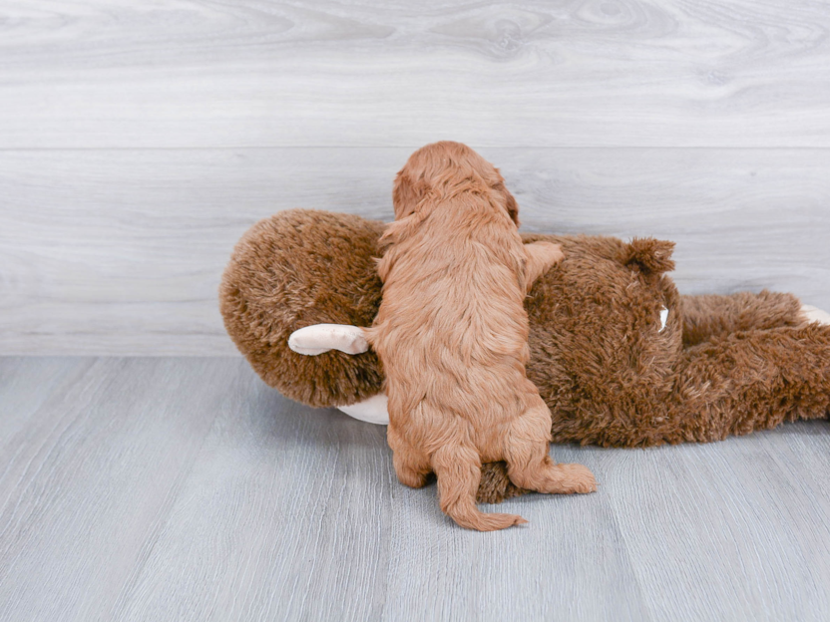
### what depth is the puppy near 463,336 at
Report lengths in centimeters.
Approx. 69.3 cm

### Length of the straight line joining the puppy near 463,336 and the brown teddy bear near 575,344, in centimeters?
Approx. 12.4 cm

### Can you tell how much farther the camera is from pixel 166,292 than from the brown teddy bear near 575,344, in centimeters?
Approx. 15.9 cm

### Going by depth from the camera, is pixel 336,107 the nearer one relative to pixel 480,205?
No

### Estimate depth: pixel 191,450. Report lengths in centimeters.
Approx. 80.4 cm

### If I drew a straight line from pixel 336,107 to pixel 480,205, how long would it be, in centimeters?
Approx. 21.3 cm

